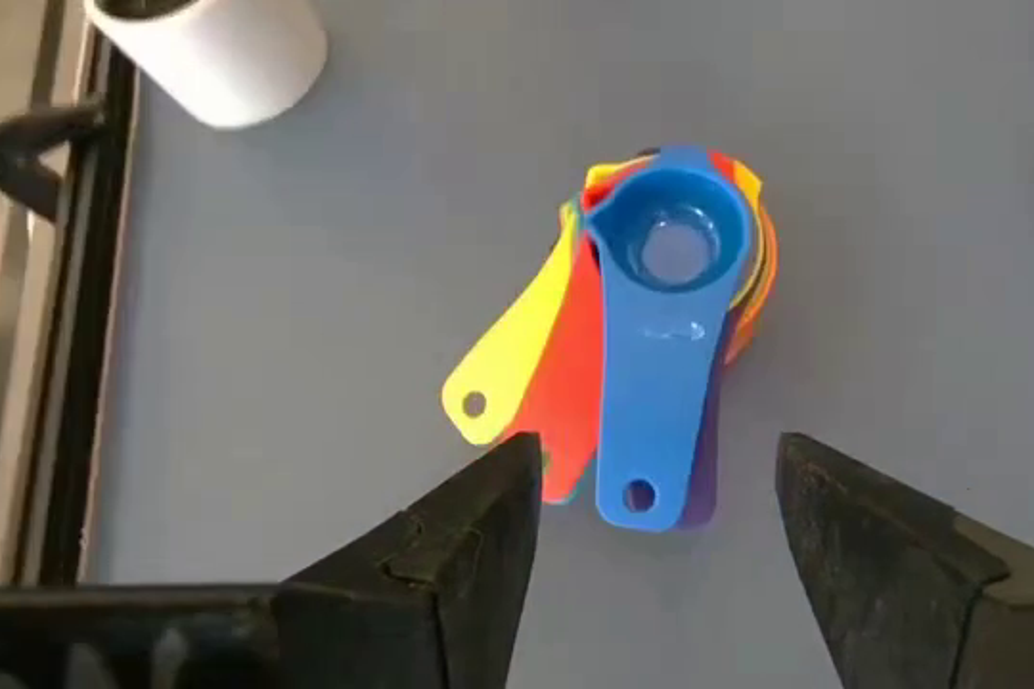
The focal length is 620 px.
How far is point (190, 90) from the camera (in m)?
0.345
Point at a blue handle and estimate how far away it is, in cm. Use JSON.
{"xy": [665, 314], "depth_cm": 21.0}
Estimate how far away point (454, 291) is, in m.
0.307
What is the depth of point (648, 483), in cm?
20.7
